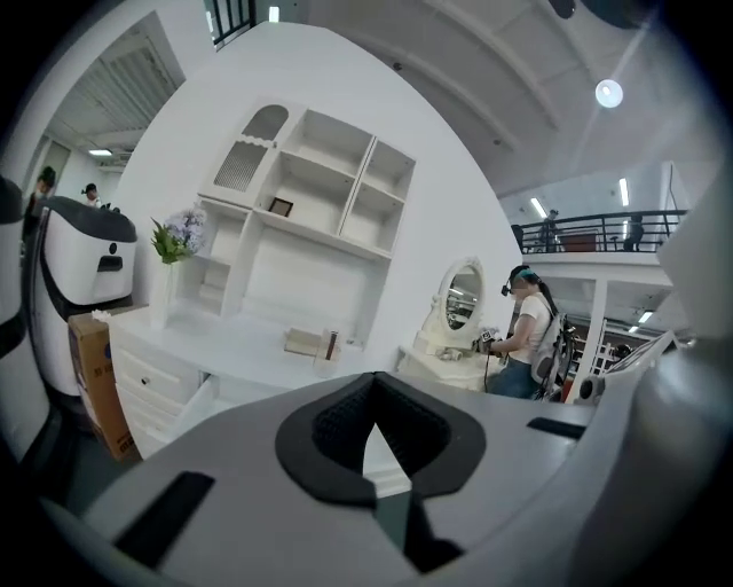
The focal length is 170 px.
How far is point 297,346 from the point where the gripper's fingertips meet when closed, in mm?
615

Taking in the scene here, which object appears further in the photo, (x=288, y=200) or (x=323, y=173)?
(x=288, y=200)

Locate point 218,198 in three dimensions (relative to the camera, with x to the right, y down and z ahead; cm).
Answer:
(-64.7, -40.0, 55.2)

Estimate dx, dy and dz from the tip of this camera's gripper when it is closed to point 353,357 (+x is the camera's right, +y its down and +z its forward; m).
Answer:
(-0.080, 0.251, 0.665)

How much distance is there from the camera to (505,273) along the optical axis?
172.9 centimetres

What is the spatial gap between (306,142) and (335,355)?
121.5 centimetres

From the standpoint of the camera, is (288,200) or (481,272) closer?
(288,200)

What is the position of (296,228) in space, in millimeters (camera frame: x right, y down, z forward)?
(-358, -311, 789)

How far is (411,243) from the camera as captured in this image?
1.196 meters

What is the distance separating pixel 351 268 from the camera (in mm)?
1061

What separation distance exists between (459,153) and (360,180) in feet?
4.435

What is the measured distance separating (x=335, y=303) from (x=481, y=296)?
139.4 cm

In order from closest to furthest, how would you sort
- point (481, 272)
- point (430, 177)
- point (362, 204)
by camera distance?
point (362, 204)
point (430, 177)
point (481, 272)

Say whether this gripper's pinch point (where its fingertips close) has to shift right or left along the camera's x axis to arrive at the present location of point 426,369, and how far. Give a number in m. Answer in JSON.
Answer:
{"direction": "right", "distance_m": 0.336}

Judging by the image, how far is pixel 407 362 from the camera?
1.144 meters

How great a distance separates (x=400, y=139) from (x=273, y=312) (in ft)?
5.000

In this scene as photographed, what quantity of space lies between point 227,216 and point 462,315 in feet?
6.294

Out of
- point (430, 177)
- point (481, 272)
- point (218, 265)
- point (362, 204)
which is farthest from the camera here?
point (481, 272)

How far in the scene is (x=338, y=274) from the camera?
40.82 inches

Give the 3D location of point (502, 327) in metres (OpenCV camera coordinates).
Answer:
(1.643, 0.439, 1.806)

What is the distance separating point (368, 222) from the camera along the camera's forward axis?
1.067 m

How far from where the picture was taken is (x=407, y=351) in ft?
3.843

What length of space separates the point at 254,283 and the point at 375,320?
698mm

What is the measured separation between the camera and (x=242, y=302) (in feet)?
2.736

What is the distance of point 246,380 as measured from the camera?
36.9 cm

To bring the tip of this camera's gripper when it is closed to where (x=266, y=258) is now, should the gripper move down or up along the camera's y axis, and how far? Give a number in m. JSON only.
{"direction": "up", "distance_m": 0.240}

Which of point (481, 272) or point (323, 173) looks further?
point (481, 272)
